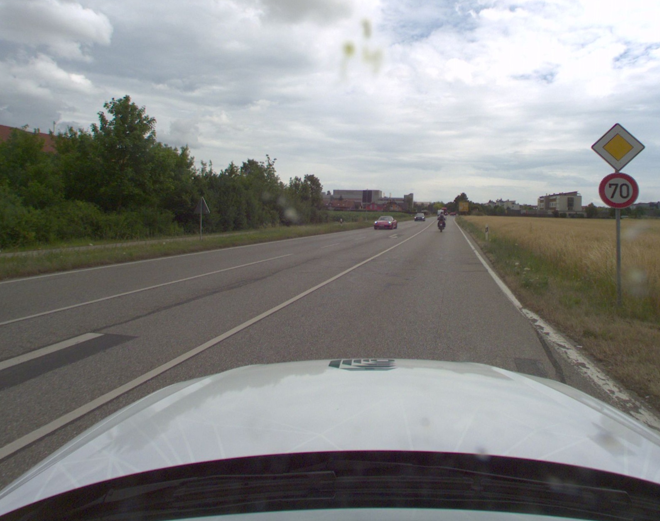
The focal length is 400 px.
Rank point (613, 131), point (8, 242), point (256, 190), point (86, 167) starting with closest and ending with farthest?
point (613, 131)
point (8, 242)
point (86, 167)
point (256, 190)

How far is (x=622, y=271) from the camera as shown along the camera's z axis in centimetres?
811

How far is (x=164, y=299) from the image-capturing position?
733cm

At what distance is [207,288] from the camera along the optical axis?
27.4 feet

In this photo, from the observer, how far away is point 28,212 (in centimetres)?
1802

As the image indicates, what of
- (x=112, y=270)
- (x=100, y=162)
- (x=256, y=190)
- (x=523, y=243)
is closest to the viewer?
(x=112, y=270)

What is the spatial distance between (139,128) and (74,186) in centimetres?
563

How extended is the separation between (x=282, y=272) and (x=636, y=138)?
7930 millimetres

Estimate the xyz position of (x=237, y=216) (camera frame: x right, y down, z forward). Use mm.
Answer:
(-7387, -3616, 32908)

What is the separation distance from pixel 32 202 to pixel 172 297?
17478 millimetres

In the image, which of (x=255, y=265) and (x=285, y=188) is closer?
(x=255, y=265)

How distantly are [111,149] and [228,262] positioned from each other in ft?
50.4

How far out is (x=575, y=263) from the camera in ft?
32.1

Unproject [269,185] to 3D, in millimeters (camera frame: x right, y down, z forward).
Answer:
(-6010, -7556, 40665)

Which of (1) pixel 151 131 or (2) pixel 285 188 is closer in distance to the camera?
(1) pixel 151 131

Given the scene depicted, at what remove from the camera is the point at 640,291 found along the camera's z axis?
7.22 metres

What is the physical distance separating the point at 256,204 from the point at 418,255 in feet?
79.3

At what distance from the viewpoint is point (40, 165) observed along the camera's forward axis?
20205 mm

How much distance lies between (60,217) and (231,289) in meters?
16.4

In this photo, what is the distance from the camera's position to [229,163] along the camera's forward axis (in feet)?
121

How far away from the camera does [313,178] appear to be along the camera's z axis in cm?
5590

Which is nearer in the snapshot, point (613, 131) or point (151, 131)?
point (613, 131)

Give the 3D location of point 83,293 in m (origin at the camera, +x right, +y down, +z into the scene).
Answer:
(-4.57, 0.57, 8.00)
